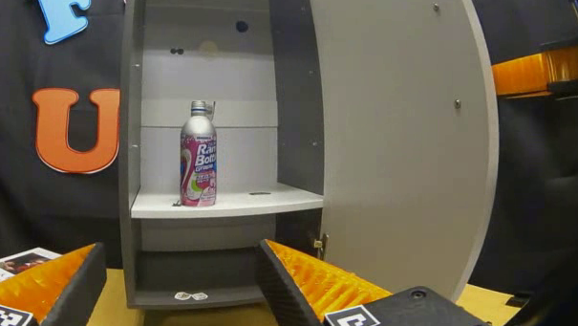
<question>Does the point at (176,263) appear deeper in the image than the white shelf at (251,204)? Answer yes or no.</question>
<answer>yes</answer>
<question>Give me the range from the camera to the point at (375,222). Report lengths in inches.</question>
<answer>Around 16.3 in.</answer>
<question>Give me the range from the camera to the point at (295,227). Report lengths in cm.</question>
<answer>Approximately 65.8 cm.</answer>
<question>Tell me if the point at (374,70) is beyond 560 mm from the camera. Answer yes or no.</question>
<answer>no</answer>
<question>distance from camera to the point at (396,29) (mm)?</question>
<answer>Looks like 341 mm.</answer>
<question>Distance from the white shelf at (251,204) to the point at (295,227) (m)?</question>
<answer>About 0.196 m apart.</answer>
